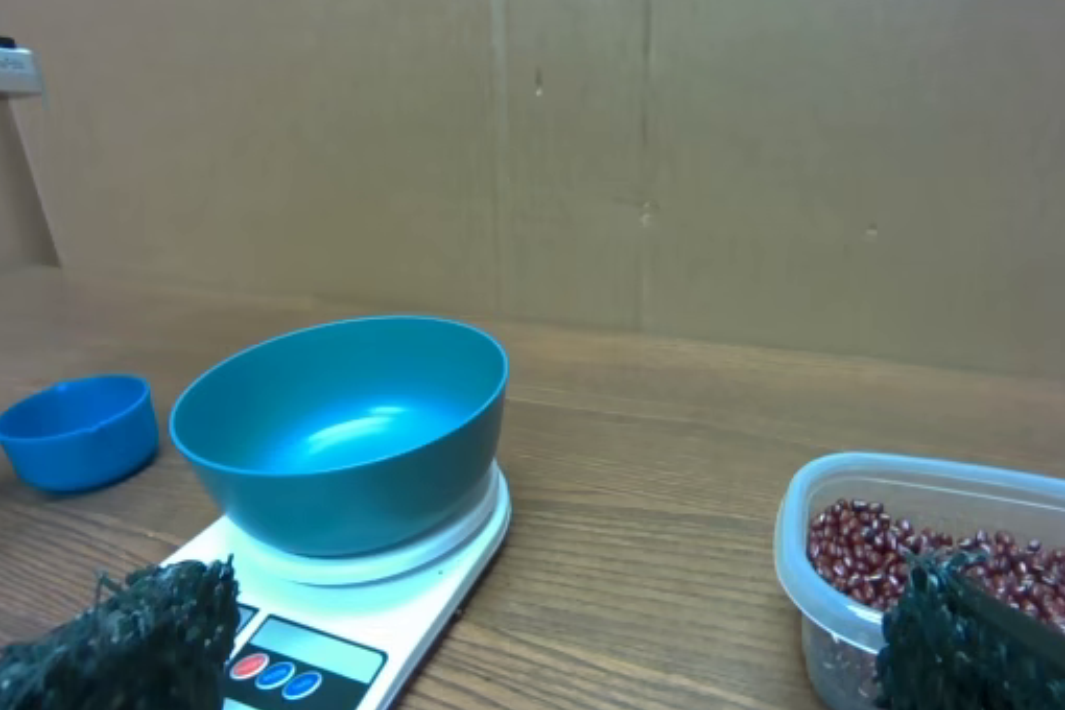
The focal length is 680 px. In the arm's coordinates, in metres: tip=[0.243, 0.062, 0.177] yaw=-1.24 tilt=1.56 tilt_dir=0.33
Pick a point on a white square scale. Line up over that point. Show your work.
White square scale: pixel (341, 617)
Going straight down, the gripper lands: below the image
Offset right in the image: about -0.111 m
Offset up in the image: about 0.158 m
Image right, in the arm's axes = (cos(yaw), sin(yaw)) = (cos(-1.24), sin(-1.24)) = (0.325, -0.946)
Image up, in the arm's axes = (-sin(yaw), cos(yaw)) = (0.946, 0.325)
Move = offset right * image right + offset up * image up = -0.111 * (0.325, -0.946) + 0.158 * (0.946, 0.325) = (0.113, 0.156) m
New position = tip + move = (0.243, 0.062) + (0.113, 0.156) = (0.356, 0.218) m
Length of the move = sqrt(0.113^2 + 0.156^2) = 0.193 m
Already lined up (within 0.02 m)? 0.193 >= 0.02, so no
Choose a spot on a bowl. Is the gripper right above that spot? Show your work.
Bowl: pixel (333, 429)
Going straight down, the gripper lands: below the image
Offset right in the image: about -0.153 m
Offset up in the image: about 0.285 m
Image right, in the arm's axes = (cos(yaw), sin(yaw)) = (cos(-1.24), sin(-1.24)) = (0.325, -0.946)
Image up, in the arm's axes = (-sin(yaw), cos(yaw)) = (0.946, 0.325)
Move = offset right * image right + offset up * image up = -0.153 * (0.325, -0.946) + 0.285 * (0.946, 0.325) = (0.220, 0.237) m
New position = tip + move = (0.243, 0.062) + (0.220, 0.237) = (0.463, 0.299) m
Length of the move = sqrt(0.220^2 + 0.237^2) = 0.323 m
Lined up (within 0.02 m)? 0.323 >= 0.02, so no
